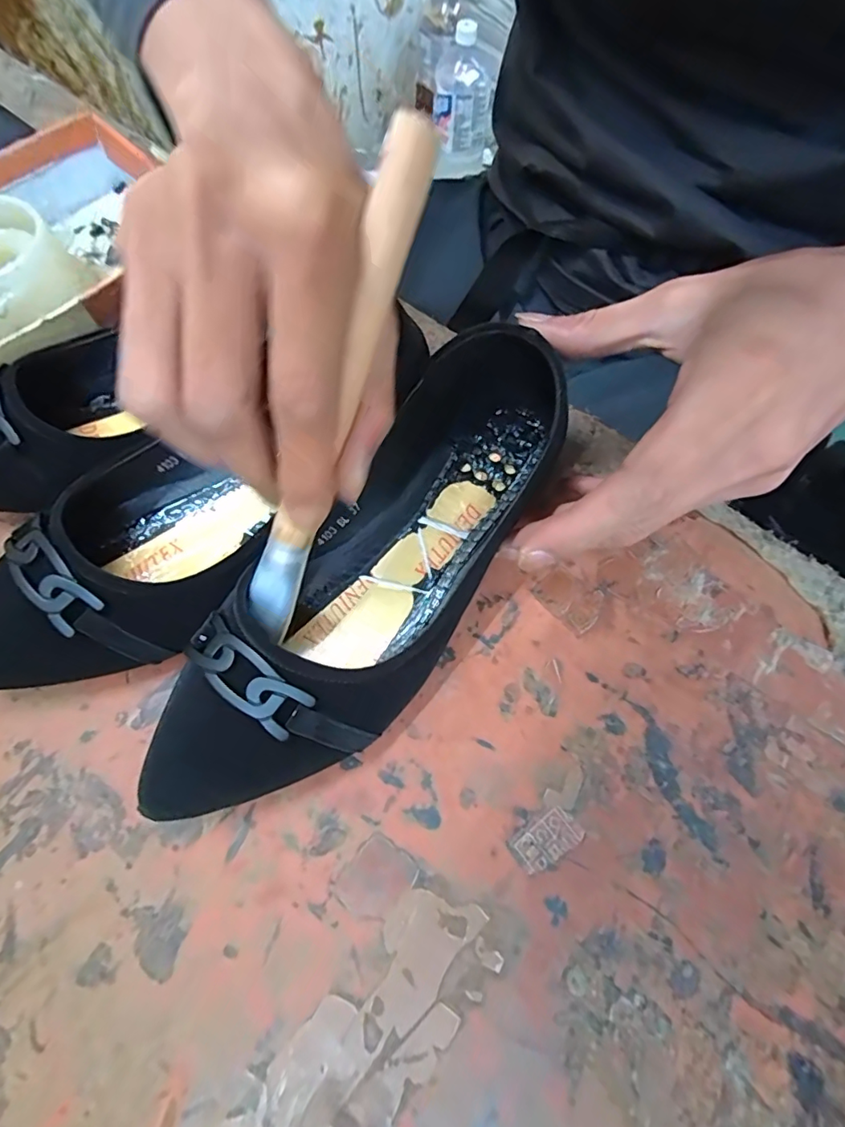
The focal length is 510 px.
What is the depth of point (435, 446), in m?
0.181
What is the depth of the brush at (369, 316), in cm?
17.2
